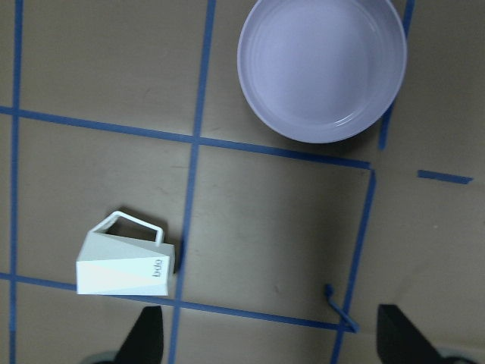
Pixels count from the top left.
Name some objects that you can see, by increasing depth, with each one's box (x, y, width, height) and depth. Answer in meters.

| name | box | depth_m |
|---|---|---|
| white box with handle | [77, 211, 97, 85] | 0.423 |
| white plastic bowl | [237, 0, 170, 143] | 0.439 |
| small blue plastic object | [324, 284, 36, 49] | 0.498 |

